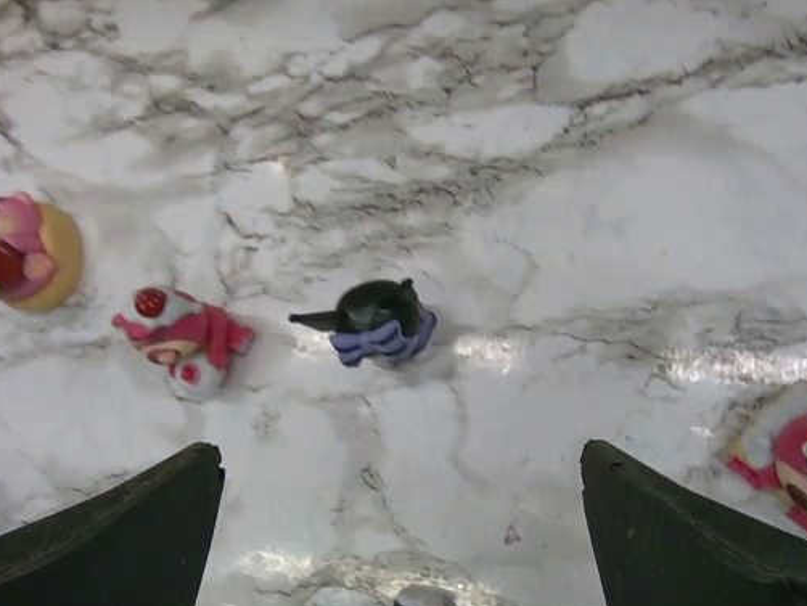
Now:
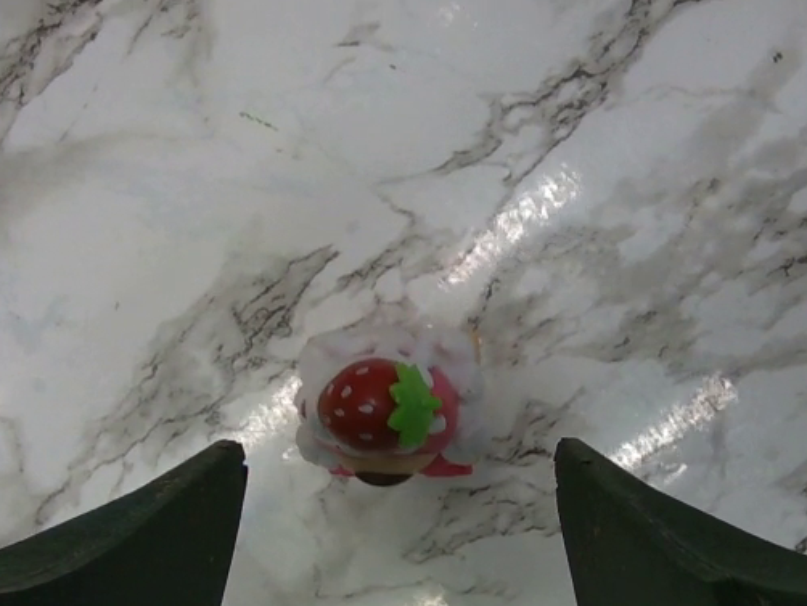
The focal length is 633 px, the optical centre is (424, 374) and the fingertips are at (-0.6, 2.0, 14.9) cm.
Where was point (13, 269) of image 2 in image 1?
[617, 179]
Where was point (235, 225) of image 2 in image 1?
[788, 267]
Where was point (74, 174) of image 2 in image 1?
[709, 153]
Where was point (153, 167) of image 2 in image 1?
[765, 190]
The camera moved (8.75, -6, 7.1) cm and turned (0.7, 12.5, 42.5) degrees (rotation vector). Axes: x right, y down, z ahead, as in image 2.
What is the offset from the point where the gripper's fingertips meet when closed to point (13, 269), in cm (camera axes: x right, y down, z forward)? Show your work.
Match in image 1: (617, 179)
Lens distortion: small
Corrected for the turn = (617, 179) rotated by (-0.7, -12.5, -42.5) degrees = (311, 161)
Disparity in x = 311 - 13 = 298 px
Pixels from centre = 311 - 424 = -113 px
Depth = (focal length × move right - pixels from centre × move ahead) / disparity = (633 × 8.75 - (-113) × 7.1) / 298 = (5538.75 - (-802.3)) / 298 = 6341.05 / 298 = 21.3 cm
Right of the camera ≈ -14.0 cm
Down from the camera ≈ -3.6 cm
From the fingertips = (right, down, depth) - fingertips = (-14.0, -3.6, 21.3) - (-0.6, 2.0, 14.9) = (-13.4, -5.6, 6.4) cm
Between the fingers? no
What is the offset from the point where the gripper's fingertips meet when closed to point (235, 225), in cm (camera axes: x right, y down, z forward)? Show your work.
Match in image 1: (788, 267)
Lens distortion: small
Corrected for the turn = (788, 267) rotated by (-0.7, -12.5, -42.5) degrees = (486, 127)
Disparity in x = 486 - 235 = 251 px
Pixels from centre = 486 - 424 = 62 px
Depth = (focal length × move right - pixels from centre × move ahead) / disparity = (633 × 8.75 - 62 × 7.1) / 251 = (5538.75 - 440.2) / 251 = 5098.55 / 251 = 20.3 cm
Right of the camera = (x - centre x) × depth / focal length = (235 - 424) × 20.3 / 633 = -6.1 cm
Down from the camera = (y - centre y) × depth / focal length = (225 - 374) × 20.3 / 633 = -4.8 cm
From the fingertips = (right, down, depth) - fingertips = (-6.1, -4.8, 20.3) - (-0.6, 2.0, 14.9) = (-5.5, -6.8, 5.4) cm
Between the fingers? no
